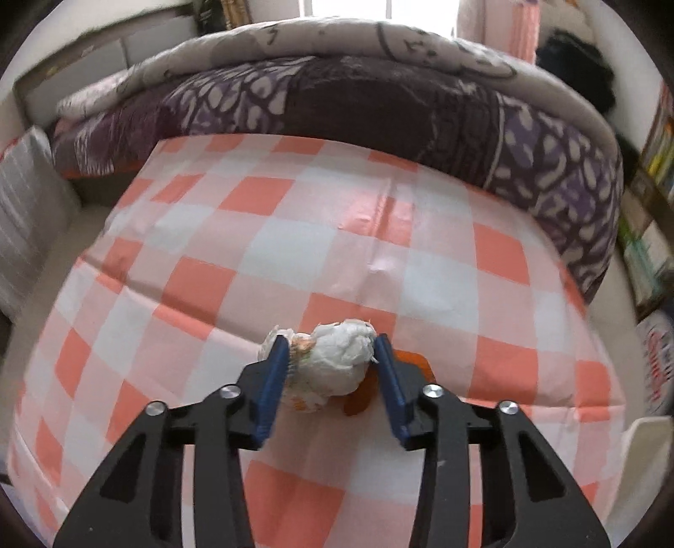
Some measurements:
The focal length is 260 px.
[request] For this image, determine the depth of the big folded quilt @ (379, 101). Report lengths in centimeters. Answer in a sentence.
[reply] I'd estimate 24.8 centimetres.
[request] Which has the larger distance to the camera, pixel (343, 371) or pixel (545, 182)? Tell me briefly.
[reply] Looks like pixel (545, 182).
[request] What distance is the checked cloth @ (294, 236) from the camera at? Report lengths in centimeters. Answer in a sentence.
[reply] It's roughly 19.4 centimetres from the lens.
